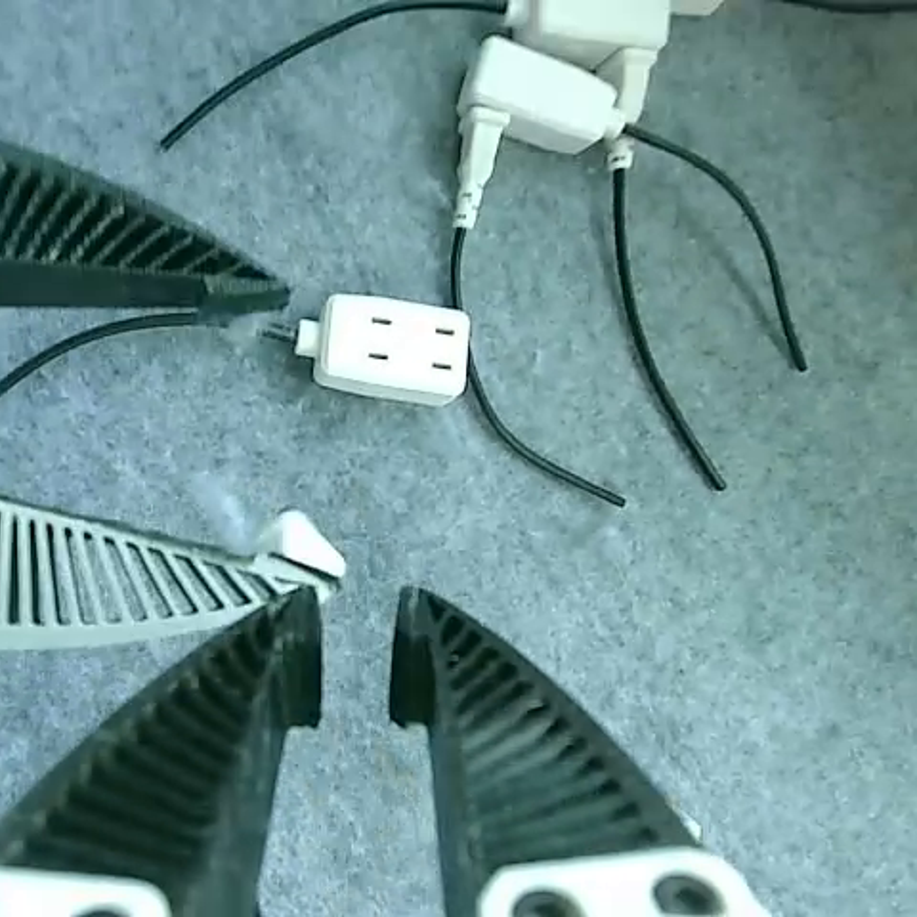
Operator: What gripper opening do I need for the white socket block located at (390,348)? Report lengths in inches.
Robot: It's about 1.3 inches across.
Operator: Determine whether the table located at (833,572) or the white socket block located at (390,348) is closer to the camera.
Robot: I'd say the white socket block.
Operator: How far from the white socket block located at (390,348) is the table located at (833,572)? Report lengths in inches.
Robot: Somewhere around 8.1 inches.
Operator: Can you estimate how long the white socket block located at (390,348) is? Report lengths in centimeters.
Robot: It's 5.7 centimeters long.
